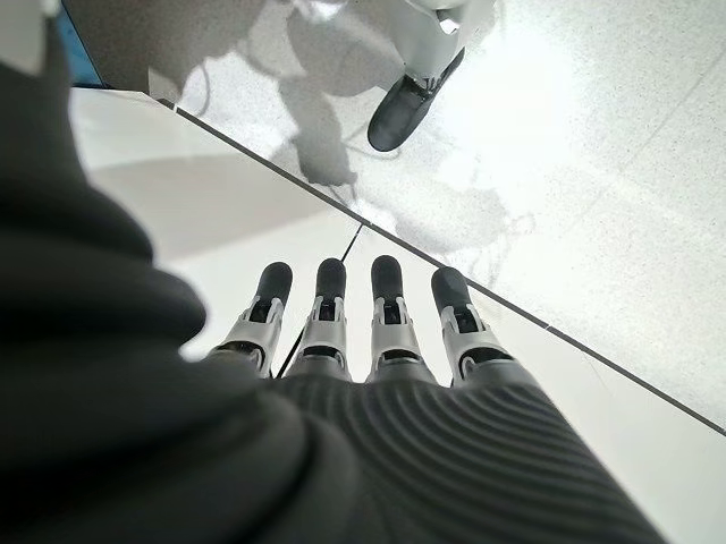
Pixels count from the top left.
measured depth of the spot at pixel <259, 76> - 54.4 centimeters
camera-to-spot at pixel <471, 316> distance - 10.8 centimeters
depth margin the spot at pixel <622, 268> over the spot at pixel <117, 129> - 13.9 centimeters
